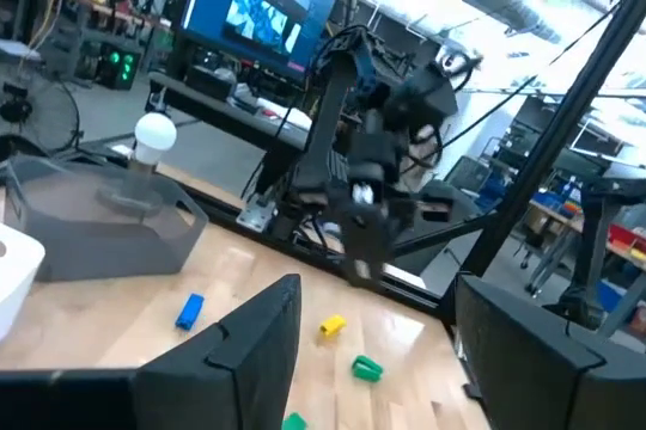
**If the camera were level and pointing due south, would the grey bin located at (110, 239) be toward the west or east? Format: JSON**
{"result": "east"}

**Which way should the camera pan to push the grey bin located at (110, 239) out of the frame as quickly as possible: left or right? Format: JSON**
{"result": "right"}

